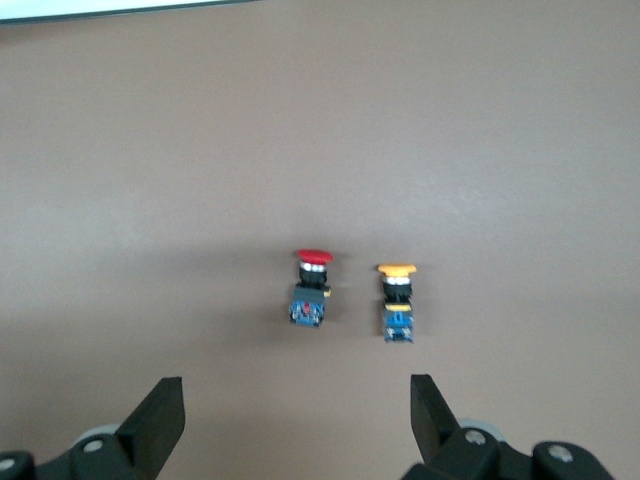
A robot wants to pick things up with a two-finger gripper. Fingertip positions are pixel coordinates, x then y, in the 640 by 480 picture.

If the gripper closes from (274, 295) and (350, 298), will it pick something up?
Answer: Yes

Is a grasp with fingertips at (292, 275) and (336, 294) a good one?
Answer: Yes

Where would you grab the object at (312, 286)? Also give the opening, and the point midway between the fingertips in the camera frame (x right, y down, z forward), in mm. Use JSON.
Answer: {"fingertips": [[288, 281], [340, 290]], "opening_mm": 58, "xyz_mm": [-9, 48, 423]}

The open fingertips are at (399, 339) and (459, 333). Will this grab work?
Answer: No

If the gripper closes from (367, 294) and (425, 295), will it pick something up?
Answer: Yes

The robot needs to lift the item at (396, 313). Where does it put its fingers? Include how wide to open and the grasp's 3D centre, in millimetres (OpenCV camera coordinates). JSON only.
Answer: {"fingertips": [[374, 299], [419, 301]], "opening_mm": 48, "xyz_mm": [79, 63, 412]}

